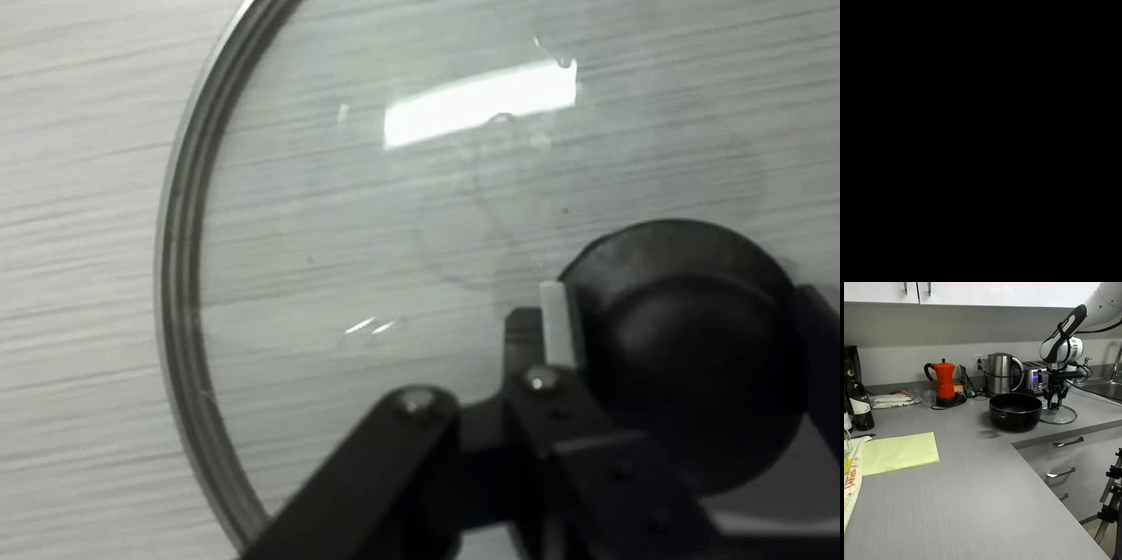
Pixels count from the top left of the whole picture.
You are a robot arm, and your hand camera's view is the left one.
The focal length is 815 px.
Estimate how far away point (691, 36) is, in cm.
19.6
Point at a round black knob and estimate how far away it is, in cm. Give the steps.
Position in the image: (682, 373)
Edge pixels: (662, 220), (726, 490)
Apparent size = √((726 - 662)² + (490 - 220)²) = 277 px
Physical size ≈ 5.6 cm
Depth = focal length × physical size / apparent size = 815 × 5.6 / 277 = 16.5 cm
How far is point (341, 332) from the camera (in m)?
0.21
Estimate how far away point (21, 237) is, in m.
0.21
